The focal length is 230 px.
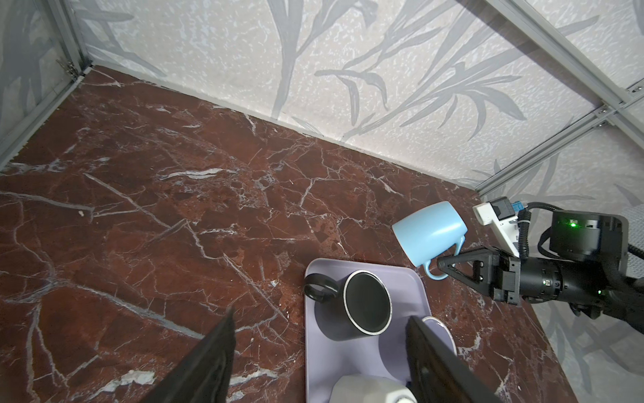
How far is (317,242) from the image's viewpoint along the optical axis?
0.443 meters

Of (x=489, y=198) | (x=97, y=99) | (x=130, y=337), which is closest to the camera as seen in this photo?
(x=130, y=337)

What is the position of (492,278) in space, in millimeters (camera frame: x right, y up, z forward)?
(270, -114, 353)

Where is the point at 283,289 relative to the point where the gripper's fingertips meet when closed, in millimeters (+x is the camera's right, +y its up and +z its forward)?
(-61, -87, 275)

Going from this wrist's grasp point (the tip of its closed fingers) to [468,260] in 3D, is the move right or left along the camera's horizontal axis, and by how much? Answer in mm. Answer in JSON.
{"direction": "right", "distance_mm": 243}

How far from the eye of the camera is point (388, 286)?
457mm

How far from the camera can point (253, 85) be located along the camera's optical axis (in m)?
0.523

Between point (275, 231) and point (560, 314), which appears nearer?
point (275, 231)

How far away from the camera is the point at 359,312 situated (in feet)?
0.983

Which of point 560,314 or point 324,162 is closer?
point 324,162

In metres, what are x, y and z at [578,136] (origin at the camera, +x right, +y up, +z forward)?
(0.759, 0.176, 0.663)

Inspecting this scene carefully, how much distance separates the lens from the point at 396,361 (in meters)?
0.354

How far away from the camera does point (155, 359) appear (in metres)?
0.269

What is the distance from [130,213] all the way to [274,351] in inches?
11.14

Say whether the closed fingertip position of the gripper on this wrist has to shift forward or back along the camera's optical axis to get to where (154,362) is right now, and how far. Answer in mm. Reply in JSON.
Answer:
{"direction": "forward", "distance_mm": 172}

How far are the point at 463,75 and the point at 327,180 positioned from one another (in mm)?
401

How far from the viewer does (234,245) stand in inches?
14.65

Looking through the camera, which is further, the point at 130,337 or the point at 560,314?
the point at 560,314

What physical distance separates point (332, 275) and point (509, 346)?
46.7 centimetres

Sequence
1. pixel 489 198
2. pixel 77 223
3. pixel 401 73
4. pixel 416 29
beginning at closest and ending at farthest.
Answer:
pixel 77 223
pixel 416 29
pixel 401 73
pixel 489 198

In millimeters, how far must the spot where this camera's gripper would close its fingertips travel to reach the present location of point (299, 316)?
294

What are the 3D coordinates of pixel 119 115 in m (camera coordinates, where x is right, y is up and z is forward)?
(-0.358, 0.142, 0.401)

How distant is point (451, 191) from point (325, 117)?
19.16 inches

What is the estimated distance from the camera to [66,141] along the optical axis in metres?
0.343

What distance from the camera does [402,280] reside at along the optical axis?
0.480 meters

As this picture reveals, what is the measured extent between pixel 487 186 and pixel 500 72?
44.3 cm

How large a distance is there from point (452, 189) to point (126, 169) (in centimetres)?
86.5
